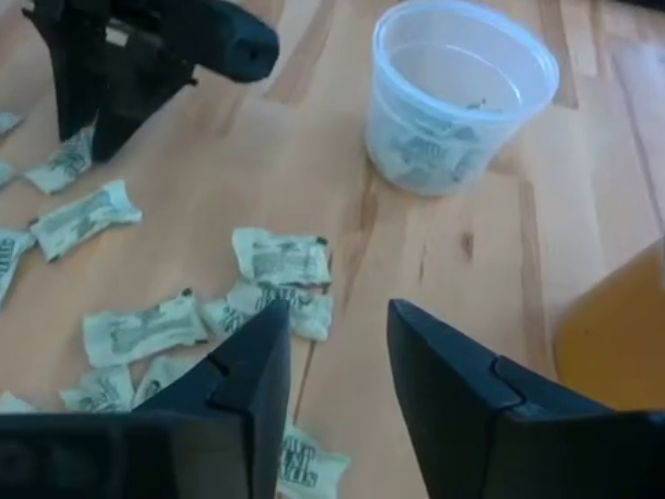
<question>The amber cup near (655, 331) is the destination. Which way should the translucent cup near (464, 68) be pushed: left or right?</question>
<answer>Right</answer>
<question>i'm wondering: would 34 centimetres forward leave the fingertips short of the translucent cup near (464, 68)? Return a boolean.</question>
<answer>False</answer>
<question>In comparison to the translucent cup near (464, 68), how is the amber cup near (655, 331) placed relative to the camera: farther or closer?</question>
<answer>Closer</answer>
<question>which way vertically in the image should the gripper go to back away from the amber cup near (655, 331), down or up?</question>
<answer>Up</answer>
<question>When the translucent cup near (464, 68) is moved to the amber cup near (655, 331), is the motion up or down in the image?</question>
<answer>Down</answer>
